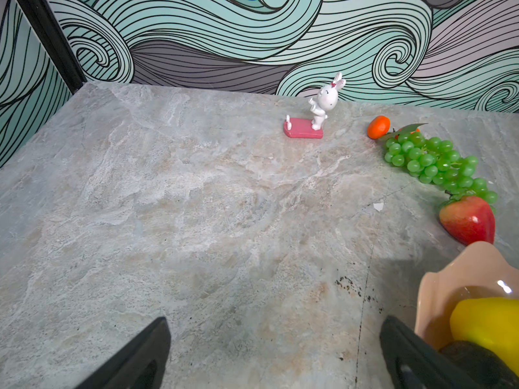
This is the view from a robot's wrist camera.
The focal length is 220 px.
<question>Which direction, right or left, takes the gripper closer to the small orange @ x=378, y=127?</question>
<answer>right</answer>
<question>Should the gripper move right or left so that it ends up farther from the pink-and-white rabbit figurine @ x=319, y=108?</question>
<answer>left</answer>
